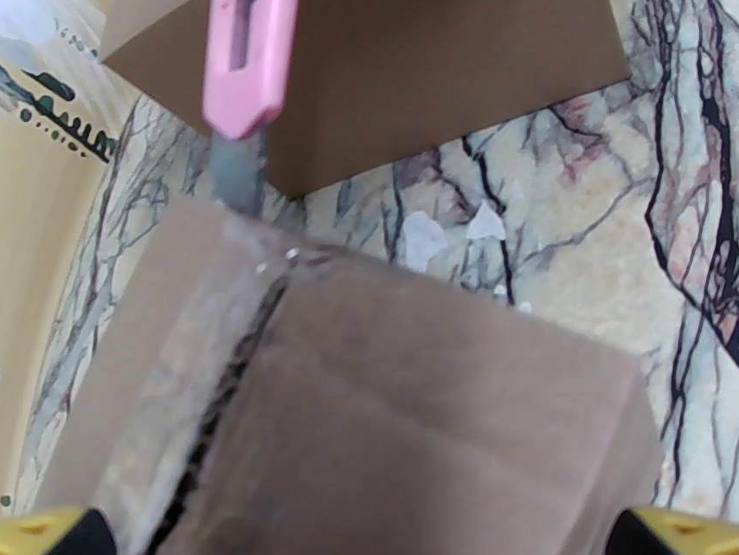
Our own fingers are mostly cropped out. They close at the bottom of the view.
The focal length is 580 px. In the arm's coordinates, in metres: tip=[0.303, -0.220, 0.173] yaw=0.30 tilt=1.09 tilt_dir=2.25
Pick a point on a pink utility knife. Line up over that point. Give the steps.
Pink utility knife: pixel (247, 36)
Where the gripper would land: (330, 529)
Error right in the image ≈ -0.013 m
Error up in the image ≈ 0.112 m
Image right, in the arm's axes = (cos(yaw), sin(yaw)) = (cos(0.30), sin(0.30)) = (0.955, 0.296)
Image up, in the arm's axes = (-sin(yaw), cos(yaw)) = (-0.296, 0.955)
Move = error right · image right + error up · image up = -0.013 · (0.955, 0.296) + 0.112 · (-0.296, 0.955) = (-0.046, 0.103) m
New position = tip + move = (0.303, -0.220) + (-0.046, 0.103) = (0.257, -0.117) m
Distance to move = √((-0.046)² + 0.103²) = 0.113 m
Lined up before the move (within 0.02 m)? 0.113 ≥ 0.02, so no
